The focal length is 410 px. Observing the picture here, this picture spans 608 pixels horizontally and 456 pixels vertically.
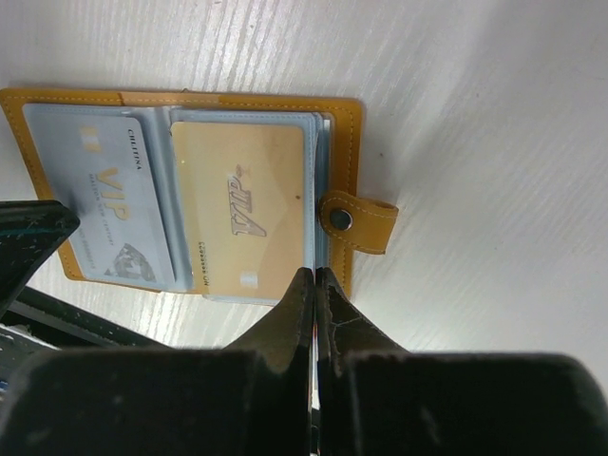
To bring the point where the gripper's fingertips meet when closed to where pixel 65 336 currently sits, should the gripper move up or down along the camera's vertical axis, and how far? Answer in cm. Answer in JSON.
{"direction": "down", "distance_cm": 5.2}

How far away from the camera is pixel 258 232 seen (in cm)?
18.7

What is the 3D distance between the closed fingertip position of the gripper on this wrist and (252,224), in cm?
4.9

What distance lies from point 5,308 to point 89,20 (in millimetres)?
127

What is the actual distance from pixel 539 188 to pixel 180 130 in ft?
0.49

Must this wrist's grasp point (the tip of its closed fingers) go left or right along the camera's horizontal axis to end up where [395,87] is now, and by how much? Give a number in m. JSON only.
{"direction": "right", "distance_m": 0.031}

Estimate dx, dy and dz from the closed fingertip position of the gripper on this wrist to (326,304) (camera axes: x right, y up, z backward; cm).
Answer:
(0.2, -0.2, 4.6)

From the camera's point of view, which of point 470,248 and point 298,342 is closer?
point 298,342

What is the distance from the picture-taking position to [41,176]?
0.20m

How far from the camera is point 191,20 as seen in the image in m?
0.16

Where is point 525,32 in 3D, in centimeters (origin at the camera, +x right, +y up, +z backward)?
(7.8, 6.8, -14.0)

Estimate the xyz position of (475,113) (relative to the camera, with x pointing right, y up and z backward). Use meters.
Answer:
(0.066, 0.044, -0.155)

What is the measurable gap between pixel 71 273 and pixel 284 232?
0.13 meters

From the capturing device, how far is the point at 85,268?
0.22m

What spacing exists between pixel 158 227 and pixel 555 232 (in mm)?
178

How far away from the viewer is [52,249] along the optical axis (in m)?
0.20

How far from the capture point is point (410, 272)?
0.19 m

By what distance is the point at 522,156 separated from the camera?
0.524 feet

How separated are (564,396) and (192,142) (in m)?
0.16

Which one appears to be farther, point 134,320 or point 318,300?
point 134,320

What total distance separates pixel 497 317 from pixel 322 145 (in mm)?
120

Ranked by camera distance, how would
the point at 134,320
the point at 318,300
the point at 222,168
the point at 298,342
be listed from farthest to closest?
the point at 134,320, the point at 222,168, the point at 318,300, the point at 298,342

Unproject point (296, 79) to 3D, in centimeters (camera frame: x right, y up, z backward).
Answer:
(-0.3, 5.9, -16.3)

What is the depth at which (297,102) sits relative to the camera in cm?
16.6

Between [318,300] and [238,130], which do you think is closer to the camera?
[318,300]

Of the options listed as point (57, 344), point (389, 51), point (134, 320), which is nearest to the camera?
point (389, 51)

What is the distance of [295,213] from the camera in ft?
0.59
